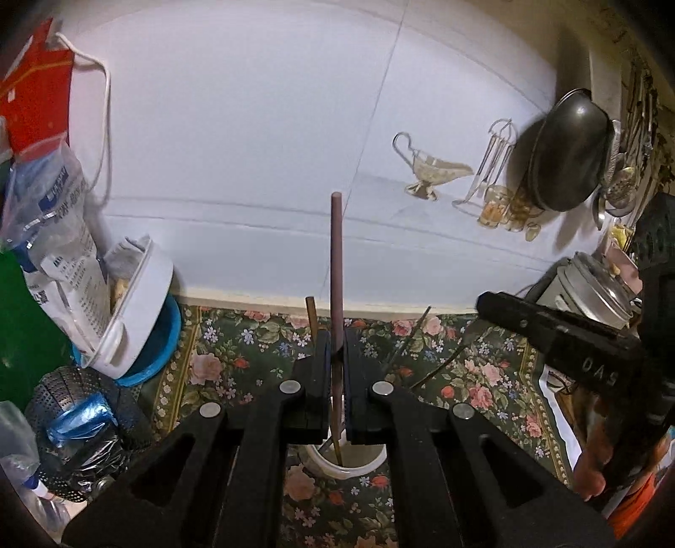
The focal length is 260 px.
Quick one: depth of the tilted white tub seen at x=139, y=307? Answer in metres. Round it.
0.20 metres
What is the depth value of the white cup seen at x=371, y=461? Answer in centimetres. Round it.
20 centimetres
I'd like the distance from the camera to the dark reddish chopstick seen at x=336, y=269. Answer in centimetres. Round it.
12 centimetres
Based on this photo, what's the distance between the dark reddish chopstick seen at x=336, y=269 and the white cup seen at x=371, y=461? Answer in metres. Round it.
0.21 metres
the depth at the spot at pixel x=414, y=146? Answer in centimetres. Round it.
29 centimetres
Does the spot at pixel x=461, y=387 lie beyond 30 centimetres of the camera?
Yes
